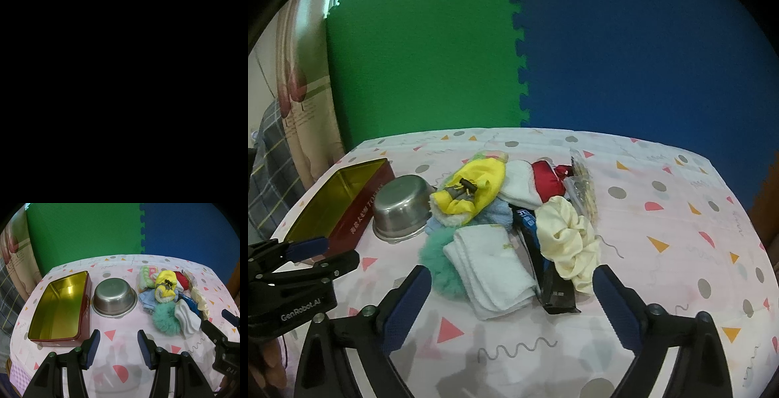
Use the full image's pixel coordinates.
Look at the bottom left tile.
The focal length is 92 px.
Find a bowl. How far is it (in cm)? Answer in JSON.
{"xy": [114, 296], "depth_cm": 21.2}
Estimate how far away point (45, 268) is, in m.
0.53
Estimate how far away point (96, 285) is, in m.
0.31
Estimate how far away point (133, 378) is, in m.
0.13
